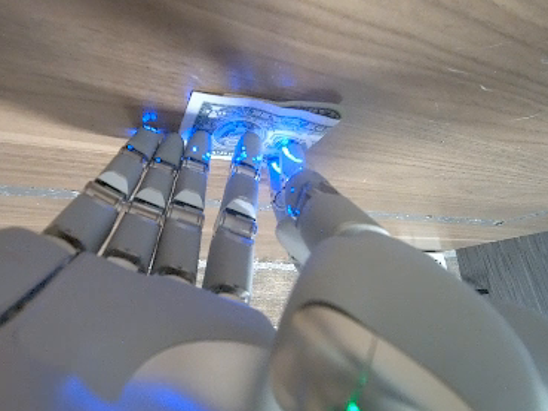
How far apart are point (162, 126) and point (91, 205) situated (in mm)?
81

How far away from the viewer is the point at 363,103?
189 millimetres

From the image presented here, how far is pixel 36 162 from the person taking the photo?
180 mm

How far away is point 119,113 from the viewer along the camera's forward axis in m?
0.154

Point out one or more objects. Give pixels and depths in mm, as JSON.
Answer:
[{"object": "bill", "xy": [263, 116], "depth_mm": 172}]

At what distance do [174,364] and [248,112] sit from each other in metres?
0.133

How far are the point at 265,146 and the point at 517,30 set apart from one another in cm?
11.1

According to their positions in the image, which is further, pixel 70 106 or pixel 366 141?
pixel 366 141

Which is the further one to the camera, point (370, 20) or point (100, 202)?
point (370, 20)

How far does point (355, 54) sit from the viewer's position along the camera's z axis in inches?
5.97

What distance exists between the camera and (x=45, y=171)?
191mm

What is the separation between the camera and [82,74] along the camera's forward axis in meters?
0.125

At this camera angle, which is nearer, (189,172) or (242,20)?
(242,20)

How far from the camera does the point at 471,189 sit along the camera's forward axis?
1.226ft

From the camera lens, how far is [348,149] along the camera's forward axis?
239mm

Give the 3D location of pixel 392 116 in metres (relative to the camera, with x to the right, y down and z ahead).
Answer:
(0.065, -0.047, 0.209)

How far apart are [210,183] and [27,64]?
151 mm

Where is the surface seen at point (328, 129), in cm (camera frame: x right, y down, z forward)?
(2.9, -3.9, 19.7)
